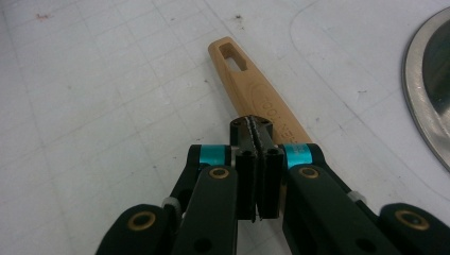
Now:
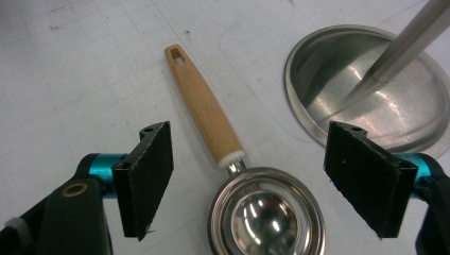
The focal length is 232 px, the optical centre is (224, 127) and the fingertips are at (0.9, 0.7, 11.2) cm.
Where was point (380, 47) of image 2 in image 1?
out of view
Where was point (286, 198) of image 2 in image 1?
out of view
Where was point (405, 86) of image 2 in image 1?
out of view
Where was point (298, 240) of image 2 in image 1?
out of view
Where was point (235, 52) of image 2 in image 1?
[316, 48]
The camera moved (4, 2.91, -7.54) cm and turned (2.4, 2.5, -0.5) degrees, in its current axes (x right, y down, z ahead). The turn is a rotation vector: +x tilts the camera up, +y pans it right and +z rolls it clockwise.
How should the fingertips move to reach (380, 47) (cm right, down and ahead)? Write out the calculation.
Same point in image 1: out of view, so can't triangulate
Depth by eye ≈ 20.9 cm
Right of the camera ≈ 14.2 cm
Down from the camera ≈ -7.3 cm
Offset = (right, down, depth) - fingertips = (14.2, -7.3, 20.9) - (0.9, 0.7, 11.2) = (13.3, -8.0, 9.7) cm
Between the fingers? no
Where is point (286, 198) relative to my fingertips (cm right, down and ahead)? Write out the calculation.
Same point in image 1: out of view, so can't triangulate
Depth by eye ≈ 15.0 cm
Right of the camera = (x - centre x) * depth / focal length = (286 - 224) * 15.0 / 232 = 4.0 cm
Down from the camera = (y - centre y) * depth / focal length = (198 - 127) * 15.0 / 232 = 4.6 cm
Offset = (right, down, depth) - fingertips = (4.0, 4.6, 15.0) - (0.9, 0.7, 11.2) = (3.1, 3.9, 3.8) cm
Between the fingers? no
